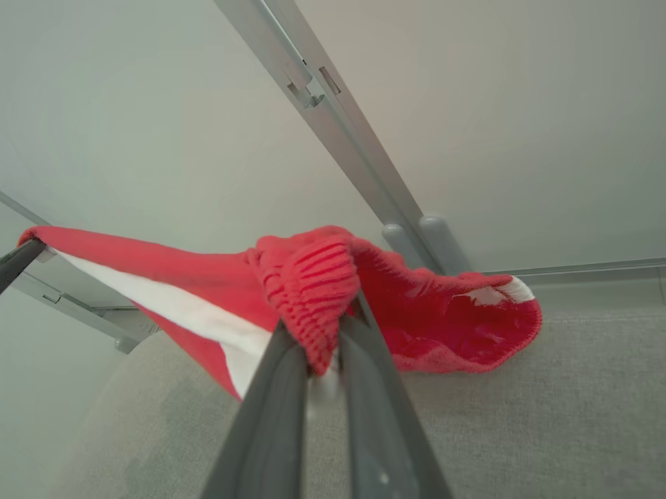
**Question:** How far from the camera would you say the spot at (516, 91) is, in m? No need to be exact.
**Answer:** 0.34

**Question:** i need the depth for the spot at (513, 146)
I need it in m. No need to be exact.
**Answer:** 0.39

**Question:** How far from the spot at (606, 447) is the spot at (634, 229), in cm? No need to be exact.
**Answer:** 34

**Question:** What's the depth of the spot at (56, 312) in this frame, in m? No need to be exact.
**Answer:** 0.82

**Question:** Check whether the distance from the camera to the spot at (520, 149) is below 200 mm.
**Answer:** No.

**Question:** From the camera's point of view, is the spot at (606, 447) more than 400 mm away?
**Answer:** No.

